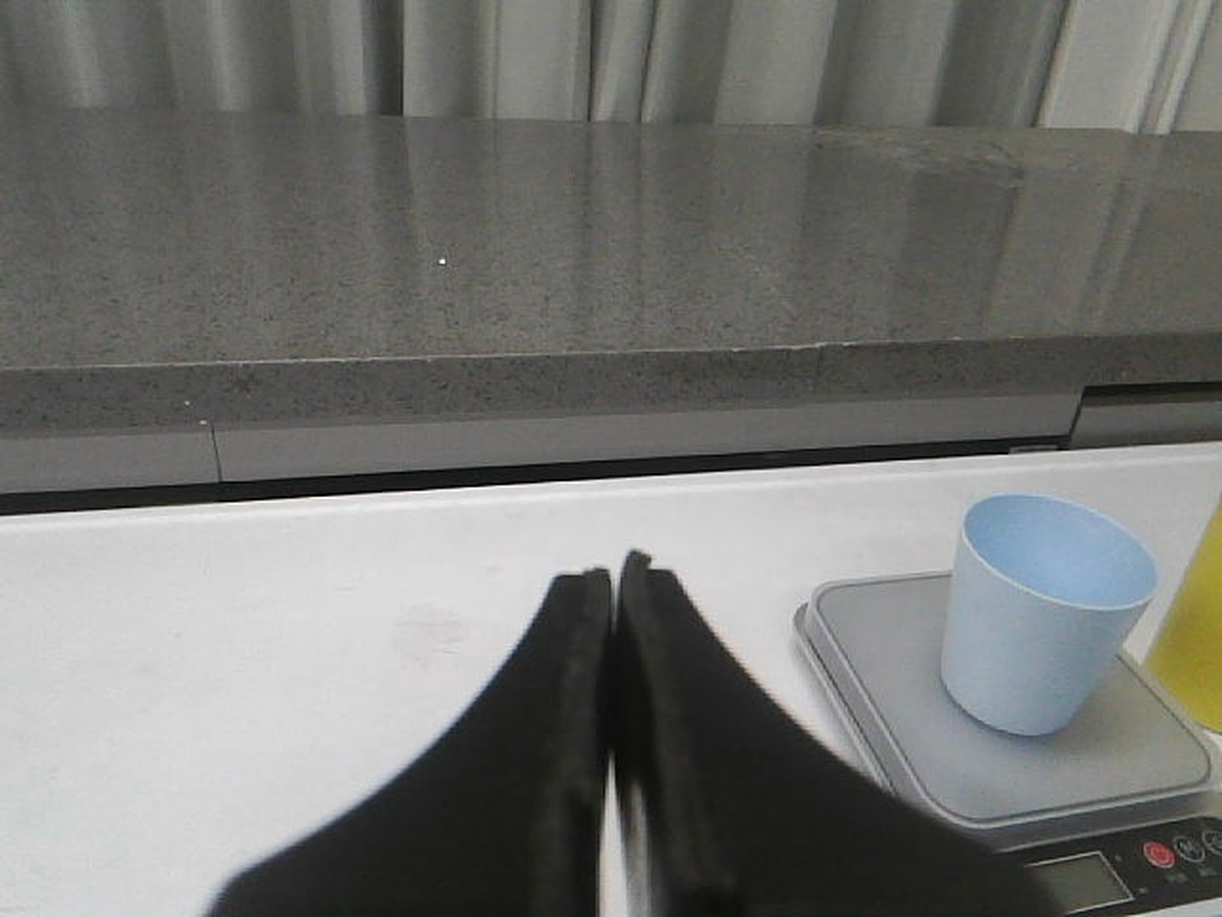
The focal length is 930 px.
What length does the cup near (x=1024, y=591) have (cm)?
10.0
